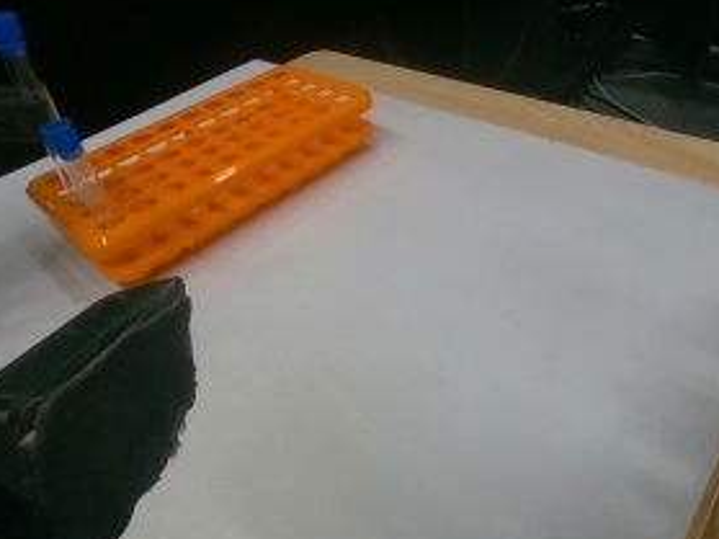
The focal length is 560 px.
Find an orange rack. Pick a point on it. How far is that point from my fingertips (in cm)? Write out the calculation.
Where the fingertips would meet: pixel (450, 300), depth ≈ 11.2 cm
Orange rack: pixel (199, 168), depth ≈ 39.3 cm
Ahead = object depth − fingertip depth = 39.3 − 11.2 = 28.1 cm
Right of the fingertips ≈ -15.4 cm
Down from the fingertips ≈ -7.6 cm
Straight-line distance = √(ahead² + right² + down²) = √(28.1² + (-15.4)² + (-7.6)²) = 32.9 cm
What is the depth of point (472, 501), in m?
0.242
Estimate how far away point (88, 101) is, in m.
1.058
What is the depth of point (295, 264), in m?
0.376
